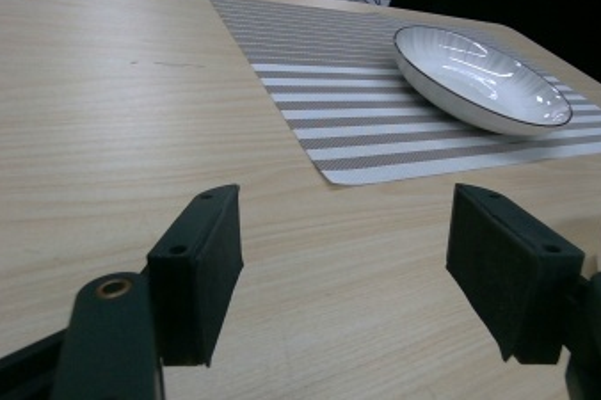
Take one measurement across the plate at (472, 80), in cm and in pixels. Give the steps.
Physical size ~ 17.1 cm
Opposite edges: (395, 43), (560, 126)
Size in the image = sqrt((560 - 395)**2 + (126 - 43)**2) = 185 px
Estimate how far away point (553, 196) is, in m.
0.305
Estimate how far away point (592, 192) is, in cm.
32.7
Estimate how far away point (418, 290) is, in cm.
19.9
